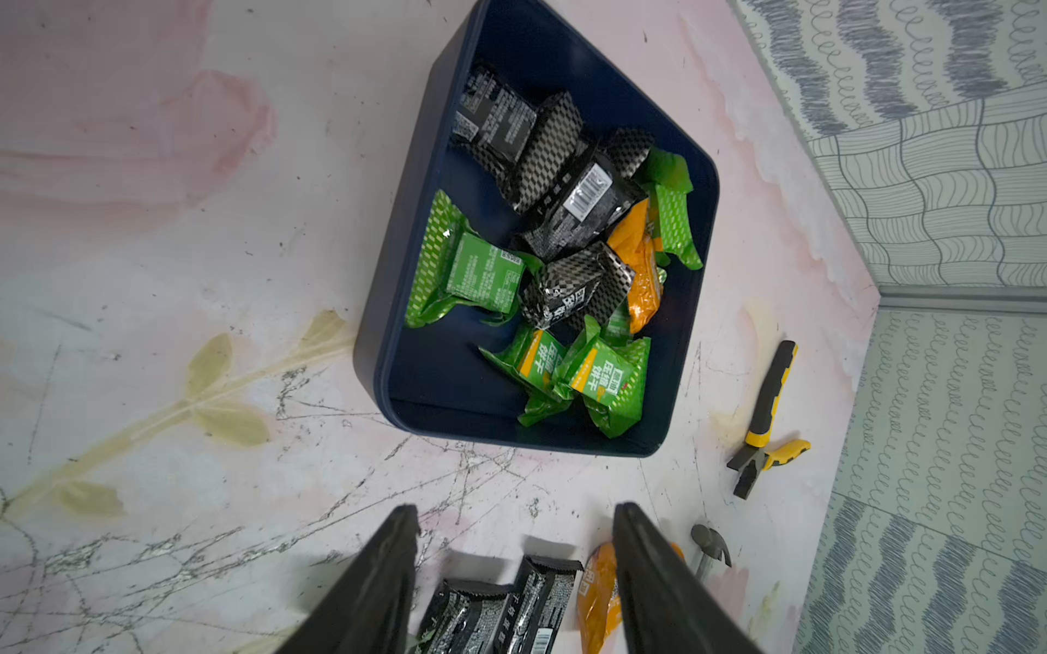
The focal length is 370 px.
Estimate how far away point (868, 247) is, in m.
0.591
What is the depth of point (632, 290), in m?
0.225
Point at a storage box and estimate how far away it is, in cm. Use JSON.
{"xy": [438, 391], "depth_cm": 21.1}
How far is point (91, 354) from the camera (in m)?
0.138
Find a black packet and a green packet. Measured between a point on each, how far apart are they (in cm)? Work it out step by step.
Black packet: at (467, 607), depth ≈ 21.3 cm
Green packet: at (532, 355), depth ≈ 21.5 cm
Gap across the image ≈ 14.2 cm
Depth gap = 21.5 − 21.3 = 0.2 cm
Straight-line distance = √(gap across the image² + depth gap²) = √(14.2² + 0.2²) = 14.2 cm
